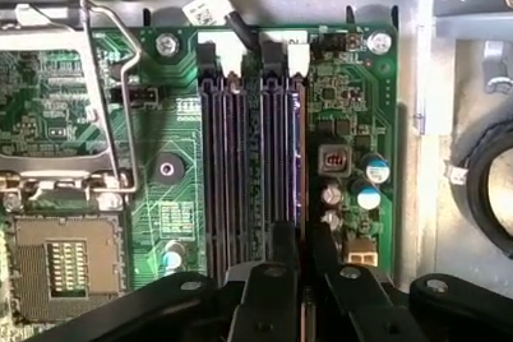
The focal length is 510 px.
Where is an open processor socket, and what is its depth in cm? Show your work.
Position in the image: (61, 260)
Edge pixels: (13, 270), (124, 266)
Span in pixels = sqrt((124 - 13)^2 + (270 - 266)^2) = 111 px
True span ≈ 4.1 cm
Depth = focal length * true span / span in pixels = 510 * 4.1 / 111 = 18.8 cm
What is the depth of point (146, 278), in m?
0.18
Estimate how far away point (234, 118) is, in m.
0.17
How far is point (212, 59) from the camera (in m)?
0.16
